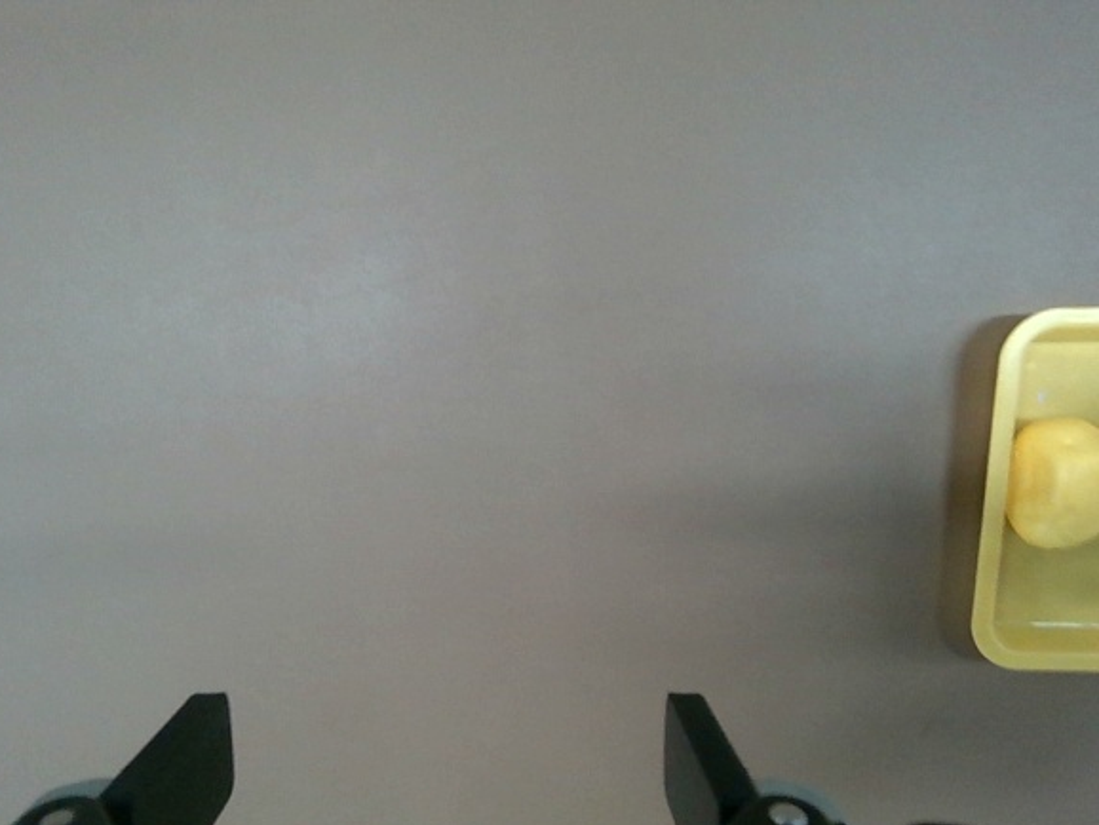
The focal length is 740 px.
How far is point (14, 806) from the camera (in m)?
0.681
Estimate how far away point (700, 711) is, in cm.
14.0
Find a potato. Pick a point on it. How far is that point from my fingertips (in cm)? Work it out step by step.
Where the fingertips would meet: pixel (450, 742), depth ~ 16.4 cm
Potato: pixel (1054, 483), depth ~ 50.8 cm
Forward = object depth - fingertip depth = 50.8 - 16.4 = 34.4 cm
Right of the fingertips ~ 39.9 cm
Down from the fingertips ~ -4.9 cm
Distance = sqrt(forward**2 + right**2 + down**2) = sqrt(34.4**2 + 39.9**2 + (-4.9)**2) = 52.9 cm
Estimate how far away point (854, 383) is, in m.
0.544
